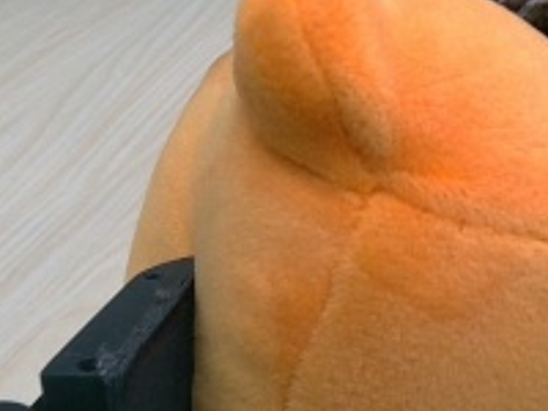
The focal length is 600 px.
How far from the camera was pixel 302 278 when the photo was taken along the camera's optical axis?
73 millimetres

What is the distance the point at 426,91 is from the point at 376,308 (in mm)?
28

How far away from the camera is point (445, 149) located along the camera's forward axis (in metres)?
0.072

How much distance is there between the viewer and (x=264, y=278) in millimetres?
76

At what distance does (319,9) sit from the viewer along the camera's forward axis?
74 mm

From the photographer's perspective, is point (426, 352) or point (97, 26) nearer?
point (426, 352)

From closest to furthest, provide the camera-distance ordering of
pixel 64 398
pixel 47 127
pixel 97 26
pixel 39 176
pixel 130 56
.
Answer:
pixel 64 398, pixel 39 176, pixel 47 127, pixel 130 56, pixel 97 26

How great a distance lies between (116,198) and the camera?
0.285m

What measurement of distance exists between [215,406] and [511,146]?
51 mm

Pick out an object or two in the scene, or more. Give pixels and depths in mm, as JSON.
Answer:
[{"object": "toy", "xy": [401, 267], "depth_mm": 70}]

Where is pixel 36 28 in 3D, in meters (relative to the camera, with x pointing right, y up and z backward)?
(-0.162, 0.122, -0.454)

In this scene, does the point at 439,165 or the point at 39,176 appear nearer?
the point at 439,165

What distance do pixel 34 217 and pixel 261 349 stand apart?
23.2 cm

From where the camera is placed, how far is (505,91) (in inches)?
2.92

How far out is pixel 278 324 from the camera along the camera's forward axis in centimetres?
7.4

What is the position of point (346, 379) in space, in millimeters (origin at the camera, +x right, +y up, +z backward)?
(9, -21, -70)

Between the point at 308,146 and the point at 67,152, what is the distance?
269 millimetres

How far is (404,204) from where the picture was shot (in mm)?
71
